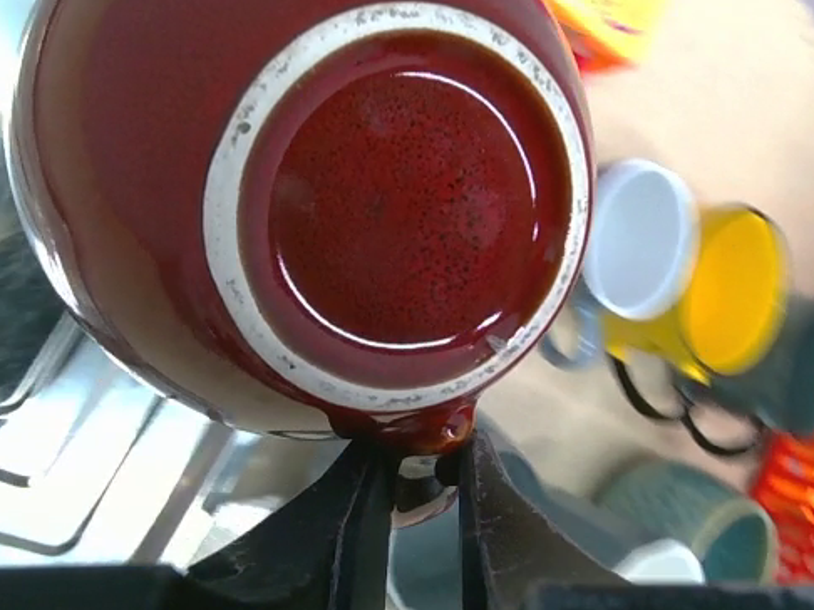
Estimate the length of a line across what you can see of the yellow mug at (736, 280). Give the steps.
Real span ~ 9.3 cm
Edge pixels: (662, 356), (782, 234)
Span in pixels = sqrt((782 - 662)**2 + (356 - 234)**2) = 171 px
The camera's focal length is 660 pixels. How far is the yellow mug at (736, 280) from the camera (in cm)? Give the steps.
Distance = focal length * real span / span in pixels = 660 * 9.3 / 171 = 35.9 cm
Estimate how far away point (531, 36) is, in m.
0.101
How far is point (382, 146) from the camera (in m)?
0.097
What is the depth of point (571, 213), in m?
0.112
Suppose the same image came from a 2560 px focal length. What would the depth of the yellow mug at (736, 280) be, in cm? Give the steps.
Distance = focal length * real span / span in pixels = 2560 * 9.3 / 171 = 139.2 cm
